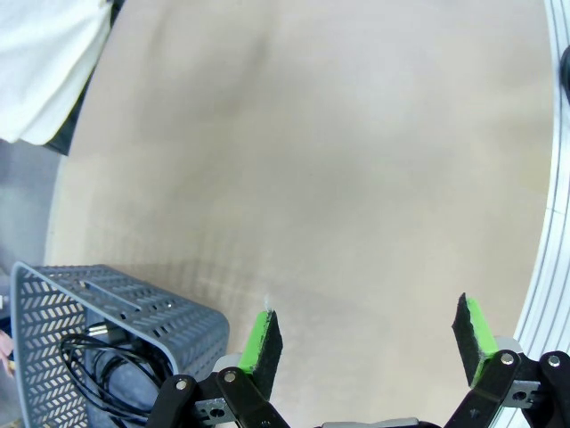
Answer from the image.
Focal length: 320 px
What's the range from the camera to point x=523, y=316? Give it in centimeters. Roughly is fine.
Estimated at 27 cm.
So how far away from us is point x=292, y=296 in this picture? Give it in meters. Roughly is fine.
Point x=292, y=296 sits about 0.32 m away.
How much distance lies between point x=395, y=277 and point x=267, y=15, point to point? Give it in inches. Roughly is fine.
That's roughly 13 in.
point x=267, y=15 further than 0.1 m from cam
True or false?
true
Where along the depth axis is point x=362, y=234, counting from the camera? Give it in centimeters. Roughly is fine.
About 30 cm from the camera.
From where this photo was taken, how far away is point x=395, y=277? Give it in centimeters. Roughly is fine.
Roughly 30 cm from the viewpoint.
